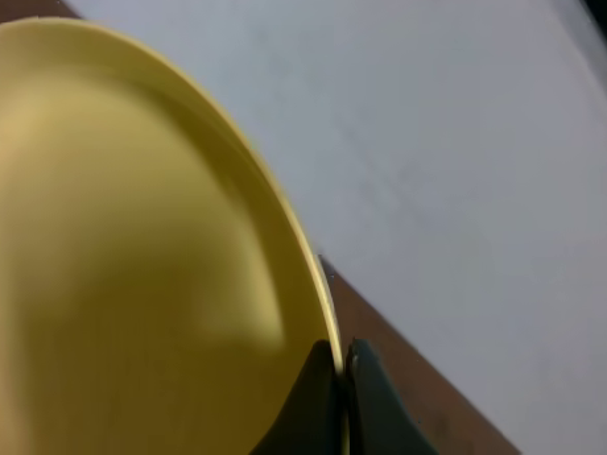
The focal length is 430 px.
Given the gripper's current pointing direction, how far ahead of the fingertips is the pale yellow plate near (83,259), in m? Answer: About 0.038 meters, forward only.
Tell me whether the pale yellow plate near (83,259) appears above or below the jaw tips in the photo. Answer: The pale yellow plate near (83,259) appears above the jaw tips in the photo.
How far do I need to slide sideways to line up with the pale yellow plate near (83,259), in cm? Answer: Roughly 7.4 centimeters left.
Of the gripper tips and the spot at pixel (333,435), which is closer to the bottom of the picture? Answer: The spot at pixel (333,435) is nearer the bottom of the picture than the gripper tips.
